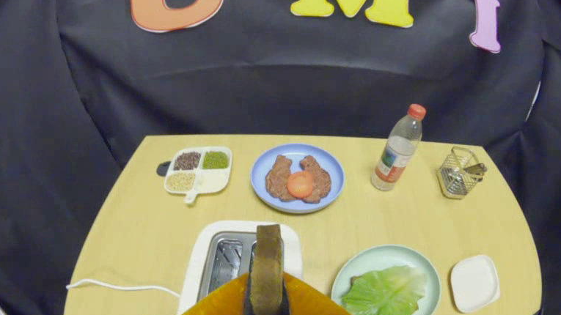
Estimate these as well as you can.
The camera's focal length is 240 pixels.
Before I do anything, I need to know how wide the blue plate located at (x=296, y=152) is.
(1) 377 millimeters (2) 113 millimeters (3) 687 millimeters (4) 207 millimeters

4

How far is the white divided dish located at (x=211, y=179) to the blue plate located at (x=296, y=152)?
(1) 219 millimeters (2) 1850 millimeters (3) 446 millimeters (4) 909 millimeters

1

